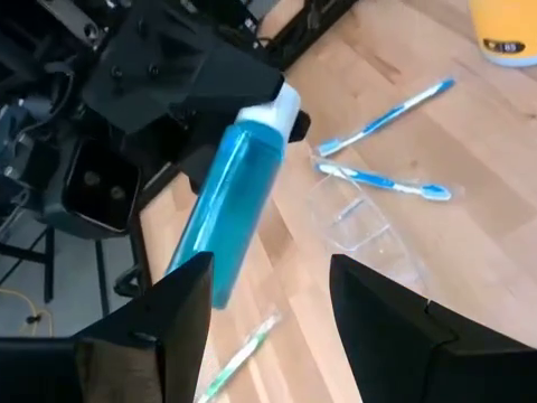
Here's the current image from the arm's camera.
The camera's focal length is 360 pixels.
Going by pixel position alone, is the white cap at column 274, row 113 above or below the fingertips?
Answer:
Above.
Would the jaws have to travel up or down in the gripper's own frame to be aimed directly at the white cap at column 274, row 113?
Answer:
Up.
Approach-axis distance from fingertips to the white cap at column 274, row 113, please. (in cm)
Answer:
Approximately 4.3 cm.
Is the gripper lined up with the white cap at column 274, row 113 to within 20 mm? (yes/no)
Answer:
no
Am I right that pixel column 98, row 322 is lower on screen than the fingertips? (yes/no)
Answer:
Yes.
